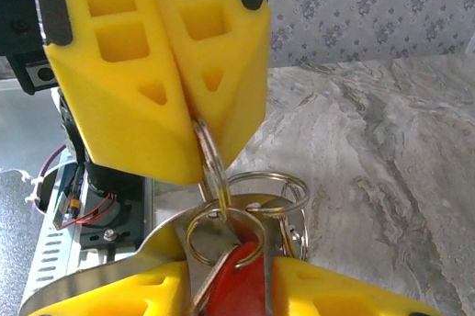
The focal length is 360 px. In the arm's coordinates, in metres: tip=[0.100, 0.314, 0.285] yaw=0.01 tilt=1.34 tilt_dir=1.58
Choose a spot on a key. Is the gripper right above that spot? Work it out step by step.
Key: at (231, 306)
Going straight down, the gripper lands at: (231, 276)
Gap right in the picture ≈ 0.000 m
Gap up in the picture ≈ -0.006 m
Picture right, in the arm's axes = (cos(yaw), sin(yaw)) = (cos(0.01), sin(0.01)) = (1.000, 0.010)
Picture up, in the arm's axes = (-sin(yaw), cos(yaw)) = (-0.010, 1.000)
Move = gap right × picture right + gap up × picture up = 0.000 × (1.000, 0.010) + (-0.006) × (-0.010, 1.000) = (0.000, -0.006) m
Goal = tip + move = (0.100, 0.314) + (0.000, -0.006) = (0.100, 0.308) m
Distance to move = √(0.000² + (-0.006)²) = 0.006 m
Lined up (within 0.02 m)? 0.006 < 0.02, so yes
